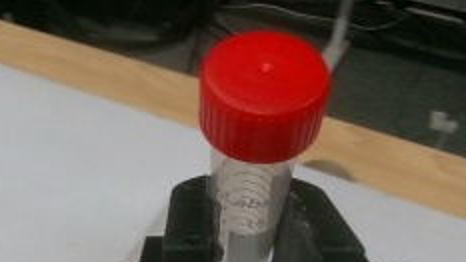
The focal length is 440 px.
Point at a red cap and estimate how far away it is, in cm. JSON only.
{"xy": [265, 81], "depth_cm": 5.5}
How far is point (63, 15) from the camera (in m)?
1.451
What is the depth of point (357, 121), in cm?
136.5
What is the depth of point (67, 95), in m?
0.409
